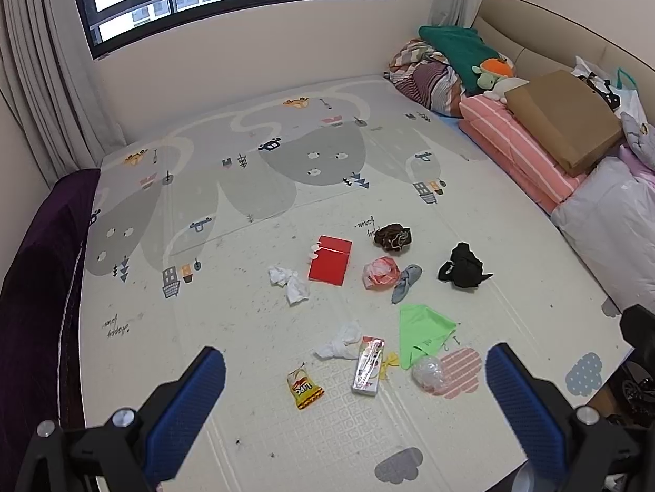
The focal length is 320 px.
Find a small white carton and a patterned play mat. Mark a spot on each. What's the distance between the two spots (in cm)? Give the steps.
Small white carton: pixel (369, 373), depth: about 67.5 cm
Patterned play mat: pixel (258, 170), depth: about 107.9 cm
Gap in the image plane: about 67.5 cm
Depth gap = 107.9 - 67.5 = 40.4 cm
Straight-line distance = sqrt(gap in the image plane^2 + depth gap^2) = sqrt(67.5^2 + 40.4^2) = 78.7 cm
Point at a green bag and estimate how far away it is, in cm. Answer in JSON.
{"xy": [422, 328], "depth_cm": 75.4}
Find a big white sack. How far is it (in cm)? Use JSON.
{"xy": [627, 228], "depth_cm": 69.9}
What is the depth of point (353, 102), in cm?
140.6
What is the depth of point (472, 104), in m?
1.159
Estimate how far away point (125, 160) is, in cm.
116.9
